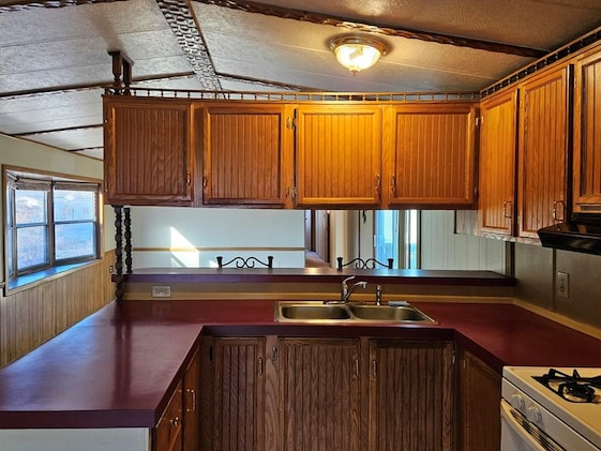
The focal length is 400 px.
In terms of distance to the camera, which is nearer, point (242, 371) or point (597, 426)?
point (597, 426)

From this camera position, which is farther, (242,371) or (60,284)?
(60,284)

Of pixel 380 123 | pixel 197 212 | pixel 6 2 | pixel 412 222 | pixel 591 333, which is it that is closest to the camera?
pixel 6 2

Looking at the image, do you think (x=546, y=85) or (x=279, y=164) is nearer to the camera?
(x=546, y=85)

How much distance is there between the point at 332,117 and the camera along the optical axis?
7.72 ft

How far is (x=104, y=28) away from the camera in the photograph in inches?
77.0

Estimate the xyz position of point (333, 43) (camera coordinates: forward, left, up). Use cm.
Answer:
(202, -17, 92)

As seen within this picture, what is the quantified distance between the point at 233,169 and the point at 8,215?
2779 mm

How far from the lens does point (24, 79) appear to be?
8.03 ft

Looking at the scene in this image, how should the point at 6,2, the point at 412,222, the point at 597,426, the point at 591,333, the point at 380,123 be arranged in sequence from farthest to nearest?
1. the point at 412,222
2. the point at 380,123
3. the point at 591,333
4. the point at 6,2
5. the point at 597,426

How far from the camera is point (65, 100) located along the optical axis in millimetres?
2958

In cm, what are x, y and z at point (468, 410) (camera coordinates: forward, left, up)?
(194, -78, -86)

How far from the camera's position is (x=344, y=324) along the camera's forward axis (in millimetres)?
2096

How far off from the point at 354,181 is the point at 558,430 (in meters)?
1.51

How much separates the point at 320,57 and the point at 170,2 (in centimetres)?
89

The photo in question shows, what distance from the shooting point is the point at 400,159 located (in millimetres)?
2380

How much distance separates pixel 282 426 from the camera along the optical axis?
208 cm

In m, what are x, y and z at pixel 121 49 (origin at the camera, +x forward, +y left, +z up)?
(2.23, 1.02, 1.00)

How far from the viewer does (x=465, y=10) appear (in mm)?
1644

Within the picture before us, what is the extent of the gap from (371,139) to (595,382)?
60.1 inches

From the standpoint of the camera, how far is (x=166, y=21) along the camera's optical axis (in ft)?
6.45

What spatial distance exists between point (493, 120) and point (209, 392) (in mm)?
2073

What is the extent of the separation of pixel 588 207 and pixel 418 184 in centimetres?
94
